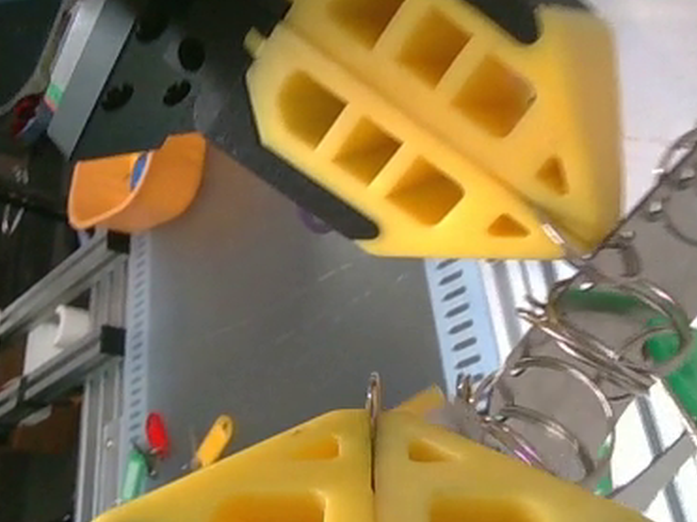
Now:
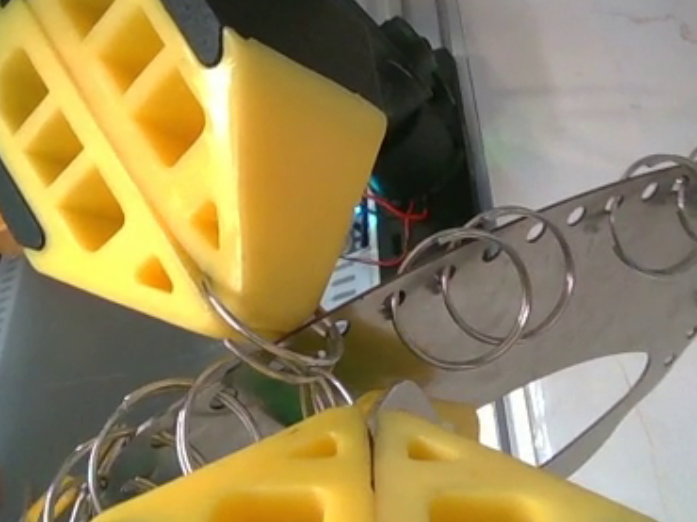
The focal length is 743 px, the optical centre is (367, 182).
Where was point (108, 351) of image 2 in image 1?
[236, 300]
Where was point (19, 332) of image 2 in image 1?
[160, 298]
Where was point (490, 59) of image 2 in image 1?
out of view
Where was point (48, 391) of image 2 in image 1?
[193, 345]
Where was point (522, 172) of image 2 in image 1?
hidden
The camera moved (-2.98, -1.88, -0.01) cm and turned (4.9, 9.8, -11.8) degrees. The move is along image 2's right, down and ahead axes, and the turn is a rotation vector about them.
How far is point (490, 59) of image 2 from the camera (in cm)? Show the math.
Same point in image 1: out of view, so can't triangulate
Depth by eye ≈ 52.9 cm
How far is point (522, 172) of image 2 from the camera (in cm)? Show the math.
Same point in image 1: hidden, so can't triangulate
Depth by eye ≈ 46.6 cm
